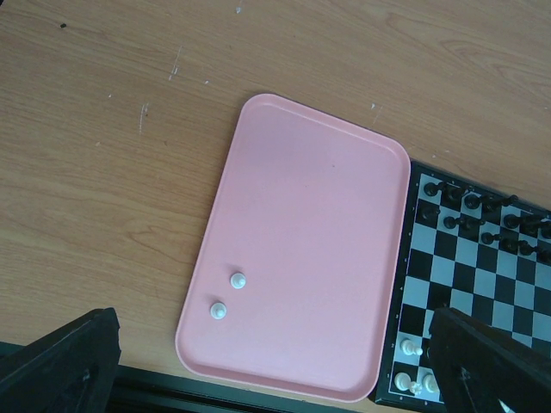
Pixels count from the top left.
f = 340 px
* **the spot at (362,236) distance from lens:** 39.4 cm.
* **the spot at (77,343) observed depth:** 7.3 cm.
* **camera depth of the spot at (280,299):** 35.6 cm.
* **point-to-point distance the spot at (362,236)–the spot at (77,343):** 35.3 cm.
* **measured distance the spot at (403,245) to the spot at (243,339):** 21.0 cm.
* **distance camera to the spot at (403,245):** 39.3 cm.
* **range to the spot at (531,391):** 6.0 cm.
* **point-to-point distance the spot at (280,299)–the spot at (531,391):** 30.5 cm.
